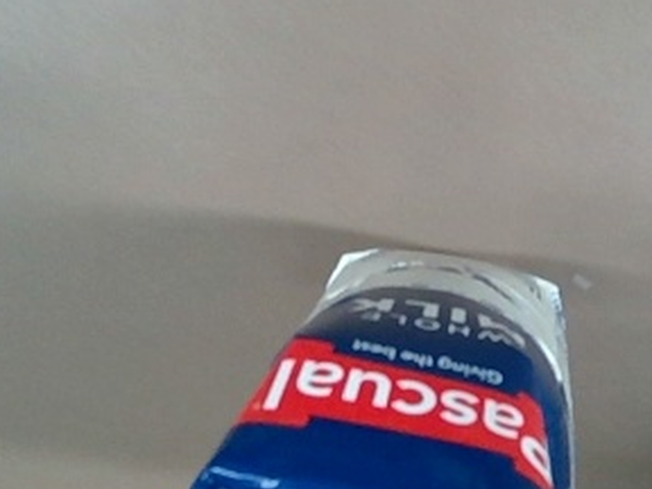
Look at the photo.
So is point (641, 227) further from the camera than 20 centimetres, would you say? Return JSON. -> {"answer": true}
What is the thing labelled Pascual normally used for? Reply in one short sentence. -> It holds whole milk for drinking or cooking.
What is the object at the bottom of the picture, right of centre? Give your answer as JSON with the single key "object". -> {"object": "milk carton"}
How long would a straight line from point (286, 193) to the carton at pixel (410, 476) be? I need it in cm. Return JSON. -> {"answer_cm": 21.8}
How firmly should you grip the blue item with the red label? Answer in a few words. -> Gently, without crushing it
Checking: how far is point (286, 193) from my camera right now? I need it in cm. Return JSON. -> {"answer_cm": 34.2}
Estimate the camera's range to the carton at pixel (410, 476). I need it in cm. Return JSON. -> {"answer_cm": 13.2}
